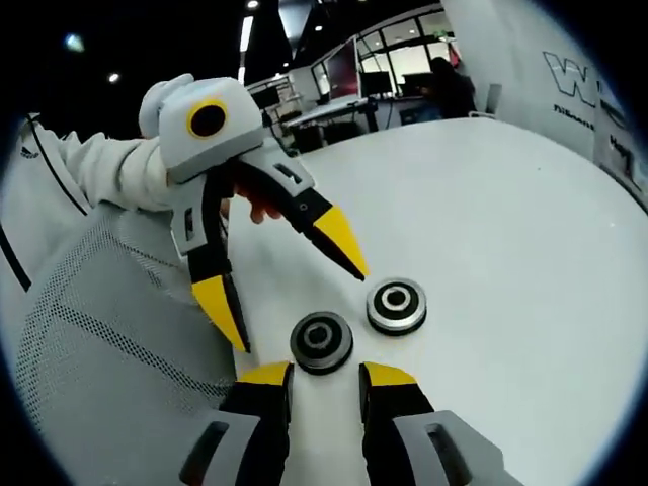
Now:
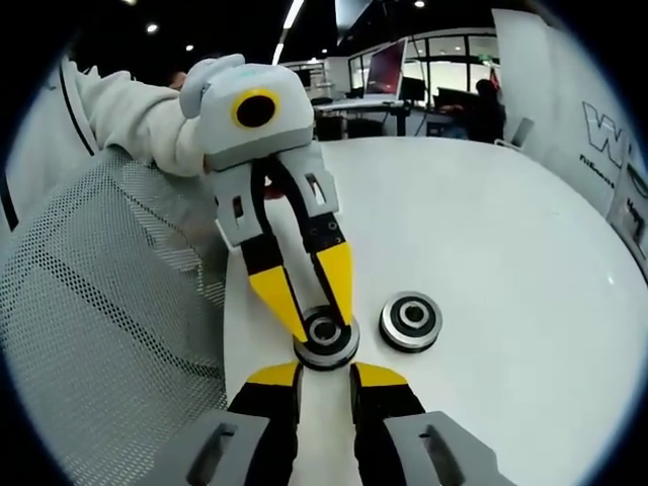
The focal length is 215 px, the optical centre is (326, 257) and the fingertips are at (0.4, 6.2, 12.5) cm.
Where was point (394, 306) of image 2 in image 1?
[376, 294]
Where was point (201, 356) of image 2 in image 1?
[220, 378]
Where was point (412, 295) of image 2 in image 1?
[393, 281]
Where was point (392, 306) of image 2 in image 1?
[374, 295]
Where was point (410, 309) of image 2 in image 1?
[392, 294]
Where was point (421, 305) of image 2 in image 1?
[402, 288]
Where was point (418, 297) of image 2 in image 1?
[399, 281]
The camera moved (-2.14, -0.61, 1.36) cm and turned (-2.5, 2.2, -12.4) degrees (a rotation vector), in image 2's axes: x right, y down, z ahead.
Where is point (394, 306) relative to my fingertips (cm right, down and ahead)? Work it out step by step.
Match in image 1: (376, 294)
Lens distortion: too large to triangulate
Depth by eye ~ 13.8 cm
Right of the camera ~ 4.6 cm
Down from the camera ~ 3.3 cm
Offset = (right, down, depth) - fingertips = (4.6, 3.3, 13.8) - (0.4, 6.2, 12.5) = (4.2, -2.9, 1.3) cm
Between the fingers? no
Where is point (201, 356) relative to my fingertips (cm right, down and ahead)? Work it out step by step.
Match in image 1: (220, 378)
Lens distortion: noticeable, but triangulation still works here
With the camera's turn undone = (220, 378) rotated by (2.5, -2.2, 12.4) degrees = (189, 342)
Disparity in y = 342 - 356 = -14 px
Pixels from centre = 342 - 257 = 85 px
Depth = (focal length * move down - pixels from centre * move ahead) / disparity = (215 * (-0.61) - 85 * 1.36) / (-14) = (-131.15 - 115.6) / (-14) = -246.75 / (-14) = 17.6 cm
Right of the camera ~ -12.8 cm
Down from the camera ~ 10.2 cm
Offset = (right, down, depth) - fingertips = (-12.8, 10.2, 17.6) - (0.4, 6.2, 12.5) = (-13.2, 4.0, 5.1) cm
Between the fingers? no
